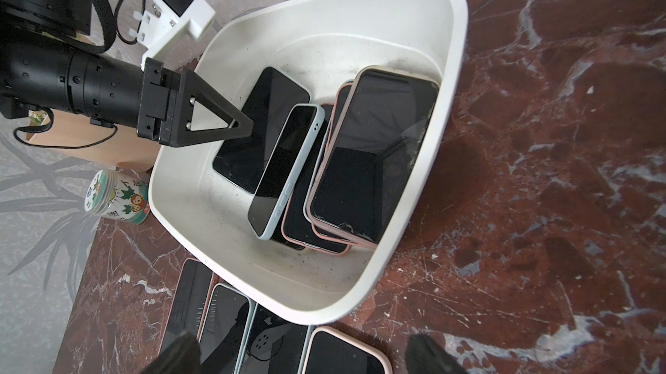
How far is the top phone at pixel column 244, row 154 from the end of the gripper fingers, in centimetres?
Estimated at 28.2cm.
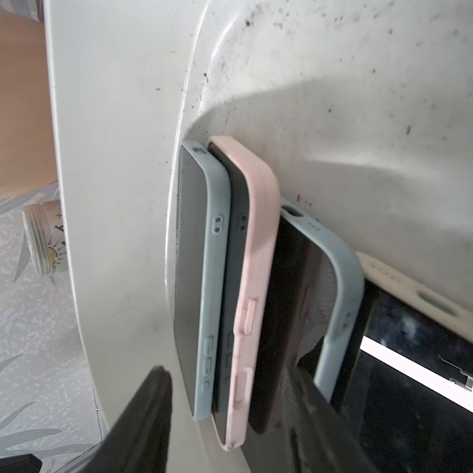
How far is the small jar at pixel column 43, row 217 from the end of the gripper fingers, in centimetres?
Estimated at 32.9cm.
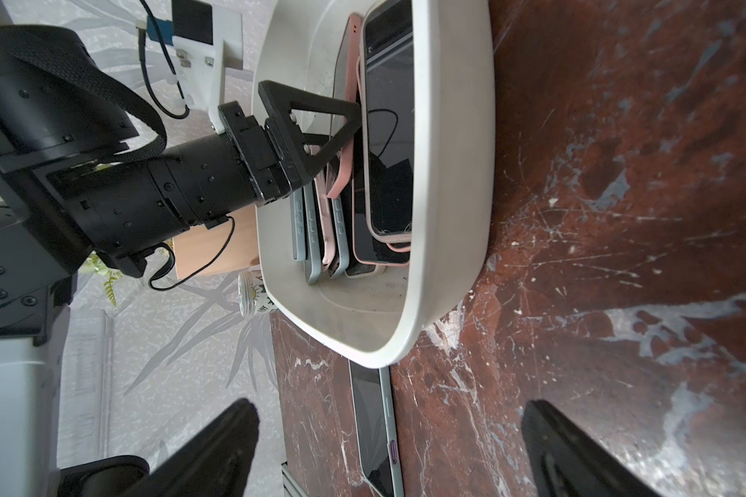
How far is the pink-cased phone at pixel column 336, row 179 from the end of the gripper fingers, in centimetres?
Estimated at 22.1cm.
